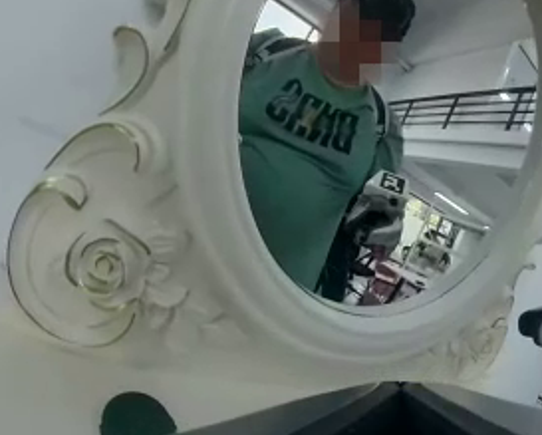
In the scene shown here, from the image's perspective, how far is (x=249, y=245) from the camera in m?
0.272

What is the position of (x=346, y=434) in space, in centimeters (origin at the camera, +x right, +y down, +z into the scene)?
(1.5, 5.9, 7.0)

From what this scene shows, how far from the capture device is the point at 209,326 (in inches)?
11.27

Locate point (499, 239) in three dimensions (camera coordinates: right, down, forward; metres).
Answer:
(0.354, 0.033, 0.379)

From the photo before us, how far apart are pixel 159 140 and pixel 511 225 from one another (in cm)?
48.5

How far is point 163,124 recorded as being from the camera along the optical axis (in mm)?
239

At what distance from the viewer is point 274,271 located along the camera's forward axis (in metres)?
0.282

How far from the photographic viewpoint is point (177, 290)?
0.886 ft

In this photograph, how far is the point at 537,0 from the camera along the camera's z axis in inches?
10.59

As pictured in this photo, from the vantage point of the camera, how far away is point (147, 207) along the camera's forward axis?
245 mm

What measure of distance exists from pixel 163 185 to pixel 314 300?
0.172 metres

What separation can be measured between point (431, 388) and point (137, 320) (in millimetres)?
252

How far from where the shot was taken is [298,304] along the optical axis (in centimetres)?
29.3

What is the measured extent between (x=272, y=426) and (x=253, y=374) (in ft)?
0.818

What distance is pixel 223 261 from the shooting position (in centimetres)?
26.8

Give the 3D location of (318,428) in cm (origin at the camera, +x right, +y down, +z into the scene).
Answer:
(0.9, 5.8, 7.3)
